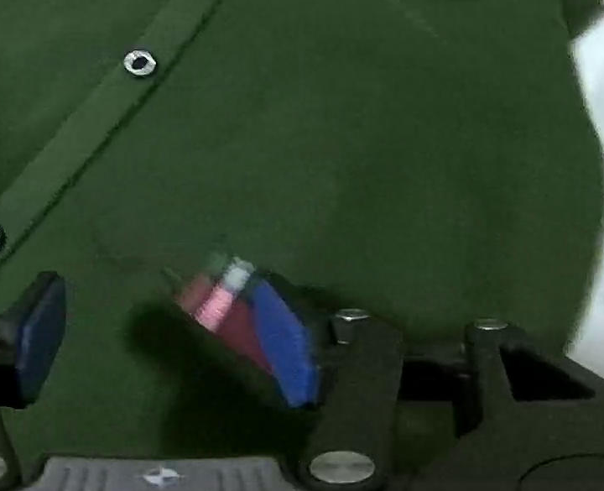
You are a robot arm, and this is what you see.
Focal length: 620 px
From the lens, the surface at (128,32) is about 21.8 cm away.
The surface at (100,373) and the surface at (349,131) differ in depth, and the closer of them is the surface at (100,373).
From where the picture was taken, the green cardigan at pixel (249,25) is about 21.9 cm away.
